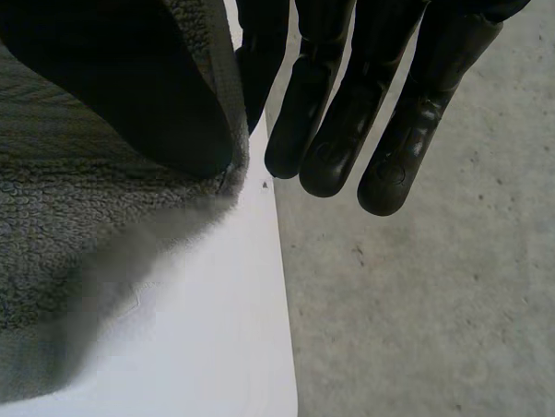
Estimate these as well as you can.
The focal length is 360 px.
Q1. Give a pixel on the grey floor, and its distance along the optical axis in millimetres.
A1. (440, 310), 472 millimetres

